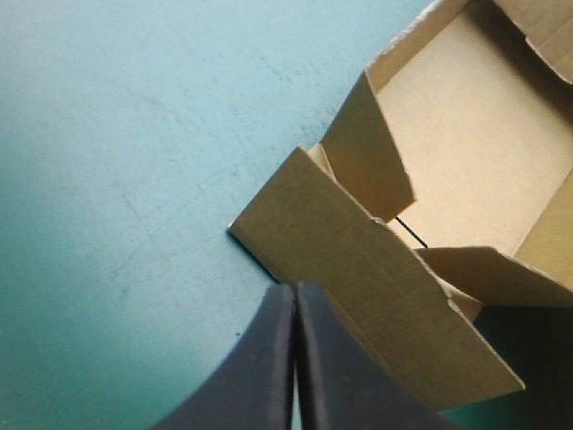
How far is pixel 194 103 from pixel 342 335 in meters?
0.307

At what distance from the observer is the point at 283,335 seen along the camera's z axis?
92mm

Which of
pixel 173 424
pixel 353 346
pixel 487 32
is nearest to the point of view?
pixel 173 424

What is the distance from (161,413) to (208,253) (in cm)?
10.3

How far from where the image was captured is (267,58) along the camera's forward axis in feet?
1.301

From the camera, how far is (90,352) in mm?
294

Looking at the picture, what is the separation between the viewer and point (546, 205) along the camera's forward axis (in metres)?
0.431

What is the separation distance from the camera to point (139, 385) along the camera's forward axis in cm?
29.5

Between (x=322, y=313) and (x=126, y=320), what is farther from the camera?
(x=126, y=320)

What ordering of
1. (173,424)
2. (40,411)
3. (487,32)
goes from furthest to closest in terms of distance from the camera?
(487,32)
(40,411)
(173,424)

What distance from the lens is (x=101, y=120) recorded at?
0.342m

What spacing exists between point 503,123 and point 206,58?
0.284m

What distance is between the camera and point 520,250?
15.96 inches

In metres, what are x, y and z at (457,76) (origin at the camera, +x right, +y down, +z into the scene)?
(0.165, -0.134, 0.451)

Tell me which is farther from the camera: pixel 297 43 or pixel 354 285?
pixel 297 43

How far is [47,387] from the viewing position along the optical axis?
282mm

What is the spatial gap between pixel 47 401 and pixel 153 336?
0.067 metres

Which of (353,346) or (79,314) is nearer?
(353,346)

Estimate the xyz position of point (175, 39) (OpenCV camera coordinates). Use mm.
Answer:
(-90, -143, 379)

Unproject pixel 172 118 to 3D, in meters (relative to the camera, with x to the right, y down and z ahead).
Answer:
(-0.087, -0.074, 0.357)

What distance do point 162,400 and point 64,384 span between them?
0.190 feet

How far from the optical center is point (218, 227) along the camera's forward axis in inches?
13.36

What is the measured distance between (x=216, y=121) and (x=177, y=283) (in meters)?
0.129
